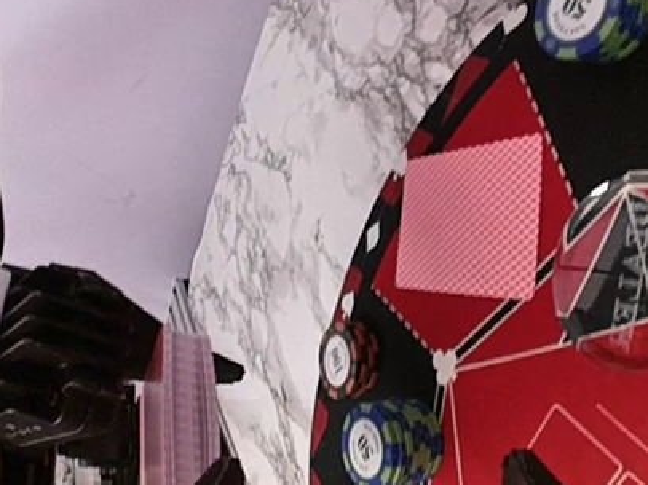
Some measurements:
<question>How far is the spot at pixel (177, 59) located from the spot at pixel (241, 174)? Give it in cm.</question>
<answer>Roughly 15.9 centimeters in a straight line.</answer>
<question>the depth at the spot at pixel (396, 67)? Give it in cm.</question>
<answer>I'd say 29.5 centimeters.</answer>
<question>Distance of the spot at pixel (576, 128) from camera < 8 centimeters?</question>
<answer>No</answer>
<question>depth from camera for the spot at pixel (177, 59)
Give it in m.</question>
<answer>Somewhere near 0.552 meters.</answer>
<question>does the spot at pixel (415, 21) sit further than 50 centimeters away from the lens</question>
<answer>No</answer>
